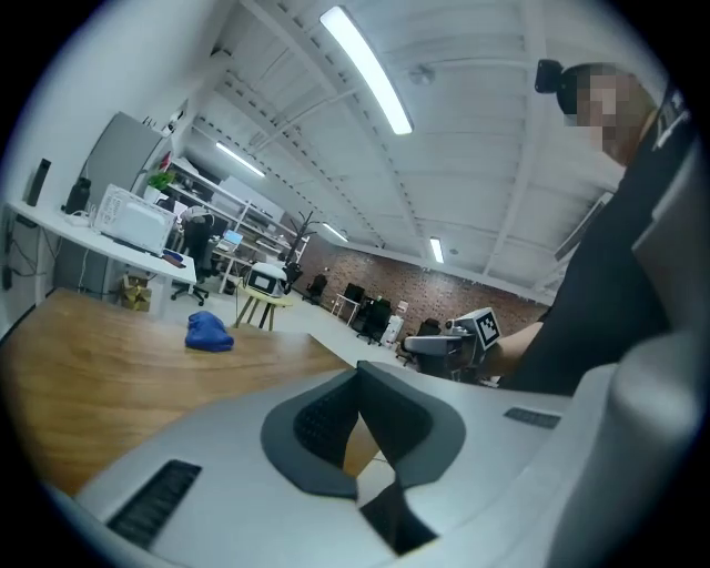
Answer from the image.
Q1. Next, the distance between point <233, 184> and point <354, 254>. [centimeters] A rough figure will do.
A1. approx 443 centimeters

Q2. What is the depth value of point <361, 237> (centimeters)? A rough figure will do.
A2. Point <361, 237> sits about 562 centimeters away.

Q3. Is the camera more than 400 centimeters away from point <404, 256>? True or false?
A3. true

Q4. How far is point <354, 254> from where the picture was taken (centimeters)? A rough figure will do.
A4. The camera is 602 centimeters from point <354, 254>.

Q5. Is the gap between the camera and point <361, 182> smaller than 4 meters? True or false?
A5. true

